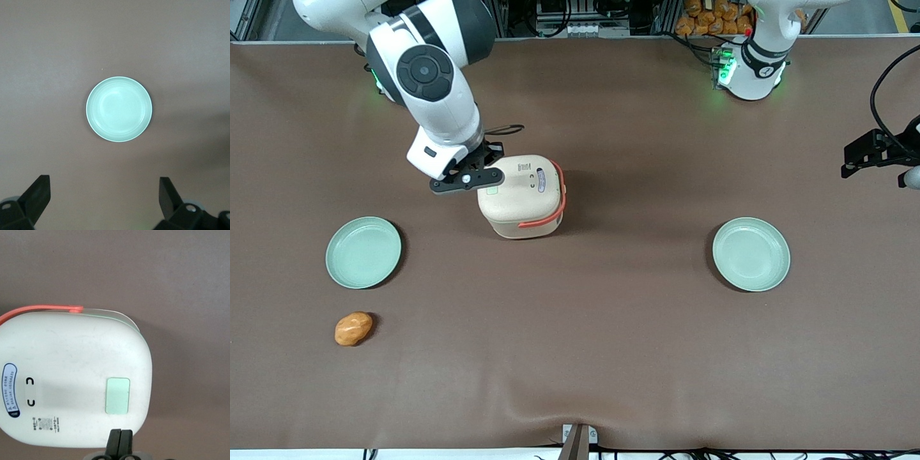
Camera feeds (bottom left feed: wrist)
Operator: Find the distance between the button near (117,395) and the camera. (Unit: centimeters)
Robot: around 24.8 cm
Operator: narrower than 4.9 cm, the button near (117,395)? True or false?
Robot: true
